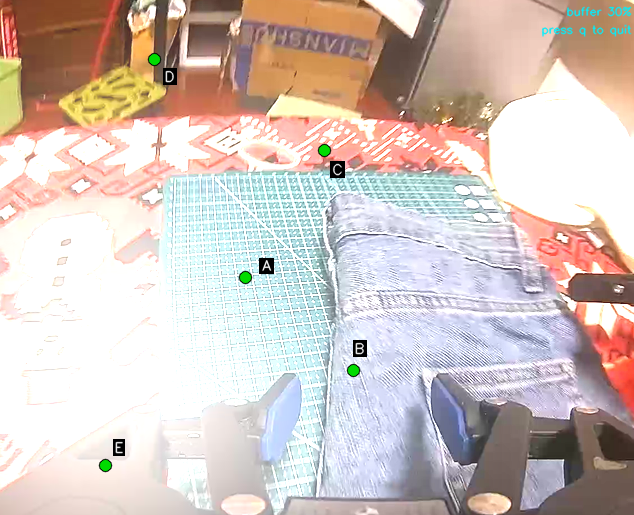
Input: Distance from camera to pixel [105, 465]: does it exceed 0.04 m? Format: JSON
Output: {"estimate": true}
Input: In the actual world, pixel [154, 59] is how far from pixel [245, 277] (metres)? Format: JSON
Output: {"estimate_m": 1.319}
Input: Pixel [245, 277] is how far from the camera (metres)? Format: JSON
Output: {"estimate_m": 0.264}
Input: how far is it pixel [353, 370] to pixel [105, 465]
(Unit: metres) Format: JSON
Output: {"estimate_m": 0.135}
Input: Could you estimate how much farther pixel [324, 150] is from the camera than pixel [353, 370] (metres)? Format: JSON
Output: {"estimate_m": 0.202}
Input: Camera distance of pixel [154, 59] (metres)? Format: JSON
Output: {"estimate_m": 1.250}
